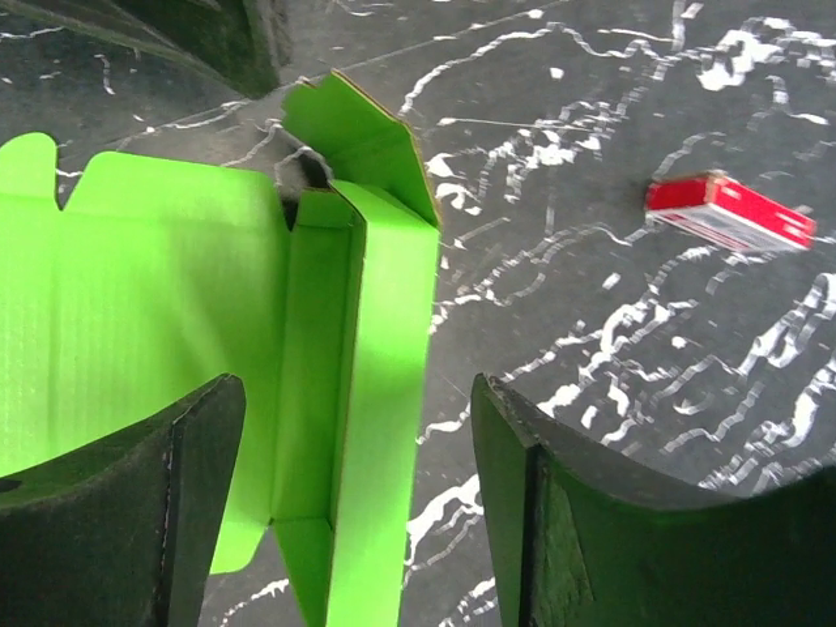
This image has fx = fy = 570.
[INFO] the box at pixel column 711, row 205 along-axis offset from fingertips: 0.115 metres
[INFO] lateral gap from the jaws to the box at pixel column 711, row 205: 0.155 metres to the right
